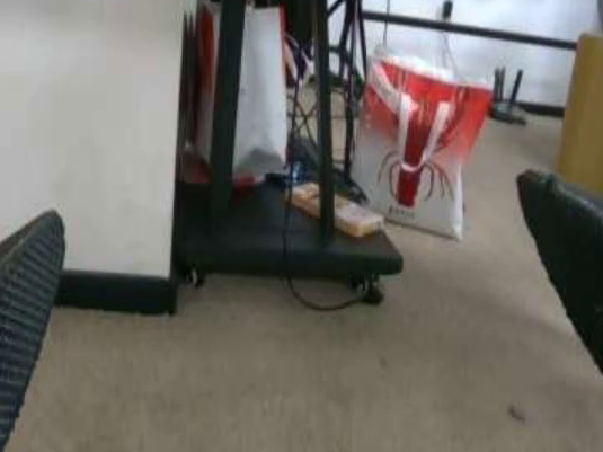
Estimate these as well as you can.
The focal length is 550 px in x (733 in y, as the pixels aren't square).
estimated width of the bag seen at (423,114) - 26.0cm
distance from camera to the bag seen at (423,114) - 129.9cm
